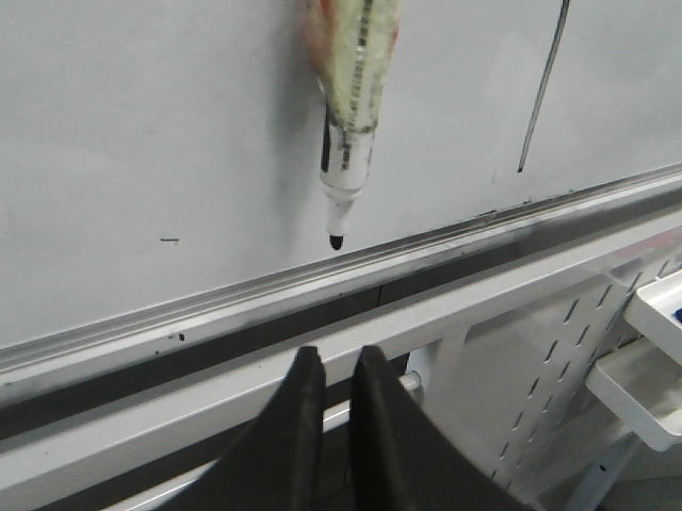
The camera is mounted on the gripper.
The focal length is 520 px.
From the camera's point of view, is the point at column 567, row 83 or the point at column 143, row 195 farther away?
The point at column 567, row 83.

When you look at this photo, can you tell me which of the two, the point at column 167, row 96 or the point at column 660, row 442, is positioned farther away from the camera that took it?
The point at column 660, row 442.

Is the gap between the camera and the point at column 228, row 20 smaller than 10 cm? Return a boolean.
False

In this picture, how far from the camera is the point at column 57, row 191?
14.5 cm.

The point at column 660, row 442 is how far from the point at column 145, row 86?
48.8 cm.

Along the viewing direction, how far away is the point at column 145, row 86?
14.1 cm.

Measure the straight-line distance from the point at column 143, row 195 to the point at column 57, row 191.
2.3 cm.

How long would a straight line from the point at column 228, row 20 to the point at column 167, row 96 be?
2.6 cm.

